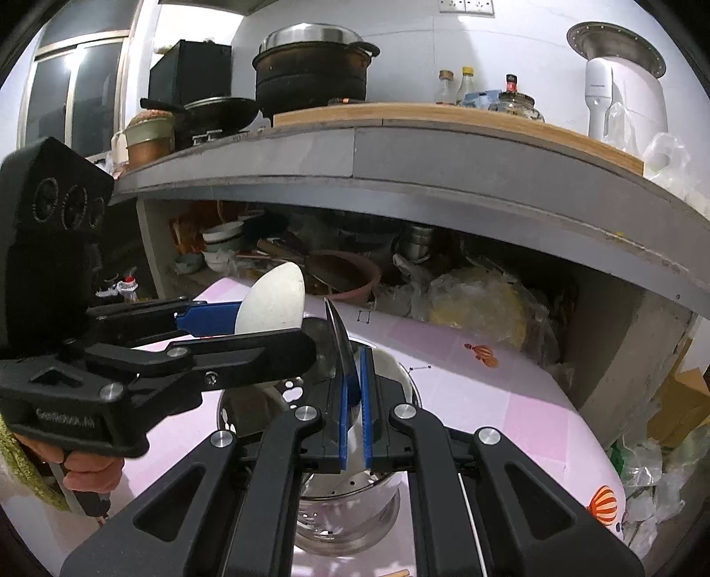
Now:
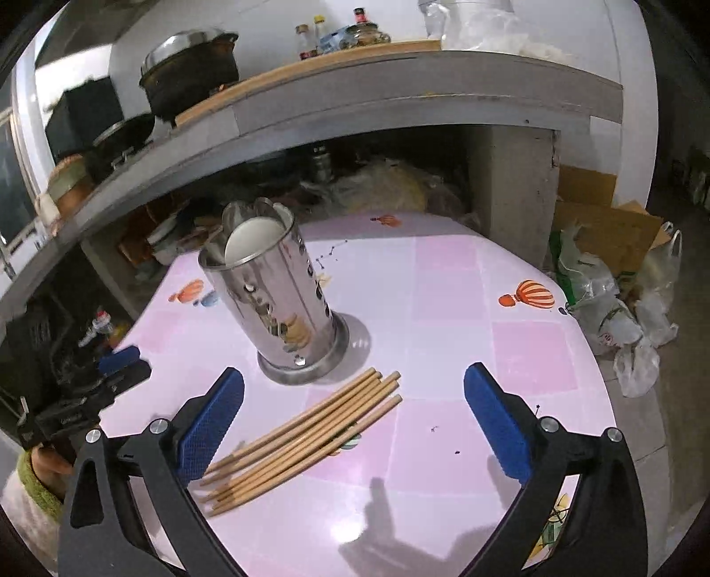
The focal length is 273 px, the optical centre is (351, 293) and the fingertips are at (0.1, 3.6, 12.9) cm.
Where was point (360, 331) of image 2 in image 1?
[408, 515]
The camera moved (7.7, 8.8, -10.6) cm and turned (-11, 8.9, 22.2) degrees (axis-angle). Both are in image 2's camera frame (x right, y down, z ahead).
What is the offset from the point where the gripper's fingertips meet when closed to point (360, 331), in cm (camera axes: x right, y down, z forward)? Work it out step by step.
Match in image 1: (408, 515)
Lens distortion: too large to triangulate
Depth by eye ≈ 33.5 cm
Right of the camera = (x − centre x) × depth / focal length = (360 − 351) × 33.5 / 273 = 1.1 cm
Down from the camera = (y − centre y) × depth / focal length = (331 − 293) × 33.5 / 273 = 4.7 cm
Offset = (right, down, depth) − fingertips = (1.1, 4.7, 33.5) − (0.1, 3.6, 12.9) = (1.0, 1.1, 20.6) cm
Between the fingers? no
